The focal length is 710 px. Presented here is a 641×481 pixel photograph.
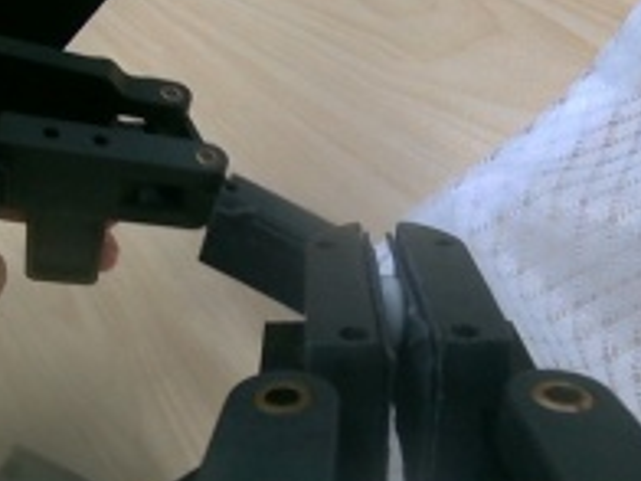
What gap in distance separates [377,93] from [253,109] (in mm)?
59

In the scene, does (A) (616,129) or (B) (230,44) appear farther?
(B) (230,44)

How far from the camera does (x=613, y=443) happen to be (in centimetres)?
6.2

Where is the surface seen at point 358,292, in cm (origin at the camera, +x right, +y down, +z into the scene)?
(0.5, 0.6, 8.7)

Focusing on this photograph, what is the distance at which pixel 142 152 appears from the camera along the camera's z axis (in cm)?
15.0

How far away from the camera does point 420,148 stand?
0.769 ft

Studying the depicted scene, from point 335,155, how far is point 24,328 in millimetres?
159

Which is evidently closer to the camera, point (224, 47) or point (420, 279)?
point (420, 279)

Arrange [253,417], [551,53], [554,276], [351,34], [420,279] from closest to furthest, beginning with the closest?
[253,417], [420,279], [554,276], [551,53], [351,34]

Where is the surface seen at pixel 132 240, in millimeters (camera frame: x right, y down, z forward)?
(-77, 0, 292)

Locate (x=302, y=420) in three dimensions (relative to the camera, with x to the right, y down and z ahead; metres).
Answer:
(-0.002, 0.016, 0.065)

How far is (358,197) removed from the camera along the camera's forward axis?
0.239 metres

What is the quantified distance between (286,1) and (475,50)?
10.5cm

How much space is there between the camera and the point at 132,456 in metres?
0.240

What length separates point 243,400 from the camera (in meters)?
0.067

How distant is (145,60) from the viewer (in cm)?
35.2

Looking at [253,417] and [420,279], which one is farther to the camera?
[420,279]

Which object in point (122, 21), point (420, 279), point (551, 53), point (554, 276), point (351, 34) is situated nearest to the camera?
point (420, 279)

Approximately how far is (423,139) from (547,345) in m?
0.087

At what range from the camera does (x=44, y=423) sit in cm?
27.2

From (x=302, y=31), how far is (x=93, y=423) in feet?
0.574

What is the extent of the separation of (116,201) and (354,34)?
0.155 meters

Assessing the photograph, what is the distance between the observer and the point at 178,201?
156 mm
